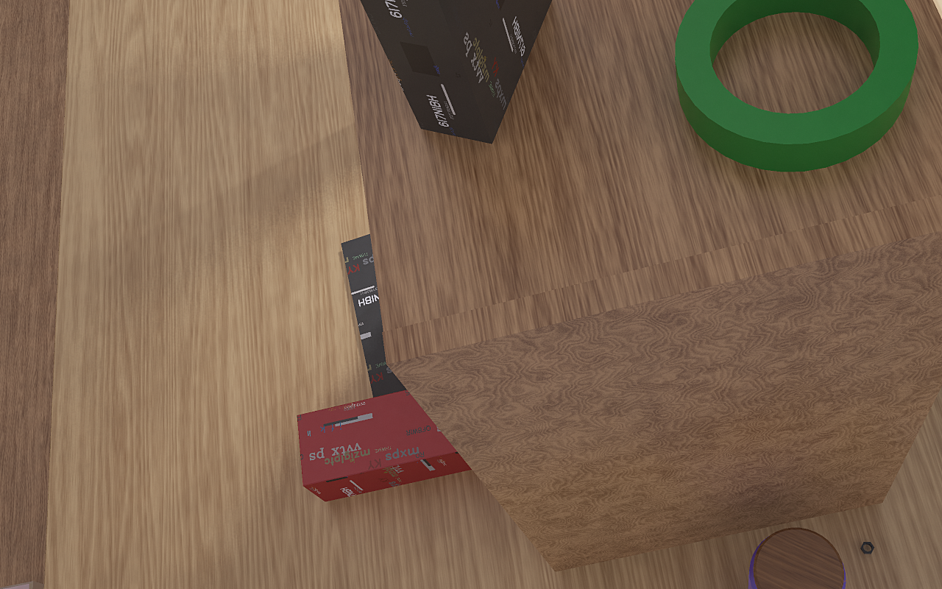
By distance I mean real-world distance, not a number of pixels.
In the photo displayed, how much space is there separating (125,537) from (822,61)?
0.844 meters

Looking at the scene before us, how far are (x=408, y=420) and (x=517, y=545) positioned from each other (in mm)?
153

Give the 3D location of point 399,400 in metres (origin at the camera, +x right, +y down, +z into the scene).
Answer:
(-0.068, 0.099, 1.005)

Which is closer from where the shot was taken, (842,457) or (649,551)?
(842,457)

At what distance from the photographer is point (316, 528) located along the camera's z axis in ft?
3.400

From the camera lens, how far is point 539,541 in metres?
0.856

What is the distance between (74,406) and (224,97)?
406 millimetres

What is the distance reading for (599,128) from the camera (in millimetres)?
528

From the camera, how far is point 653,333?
20.36 inches

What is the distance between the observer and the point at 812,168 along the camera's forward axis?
49.3 cm

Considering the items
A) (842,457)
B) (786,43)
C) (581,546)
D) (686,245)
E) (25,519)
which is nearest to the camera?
(686,245)

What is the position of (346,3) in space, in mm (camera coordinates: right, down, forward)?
(-70, -164, 600)

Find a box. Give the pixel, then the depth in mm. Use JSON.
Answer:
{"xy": [372, 447], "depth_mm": 991}

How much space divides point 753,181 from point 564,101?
0.342 feet

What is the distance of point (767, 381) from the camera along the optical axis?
604 millimetres

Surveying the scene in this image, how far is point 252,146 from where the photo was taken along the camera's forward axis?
124.9 cm

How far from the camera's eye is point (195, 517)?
1.069 meters
